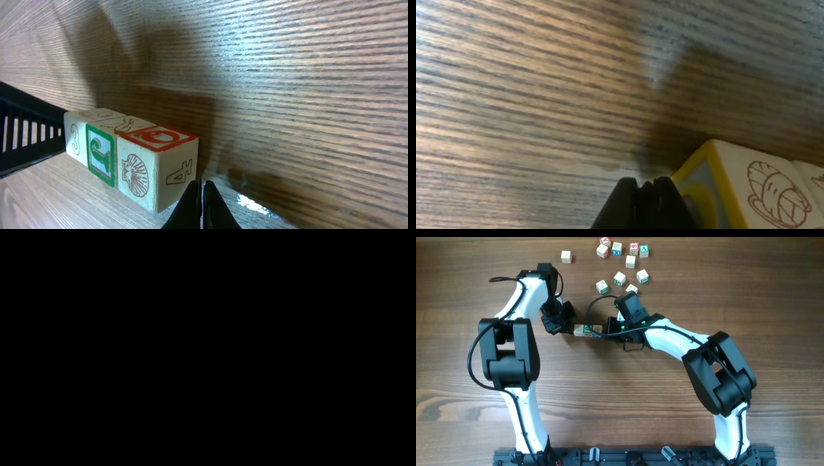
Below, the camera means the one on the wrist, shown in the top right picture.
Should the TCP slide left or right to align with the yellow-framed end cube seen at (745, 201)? It's right for the yellow-framed end cube seen at (745, 201).
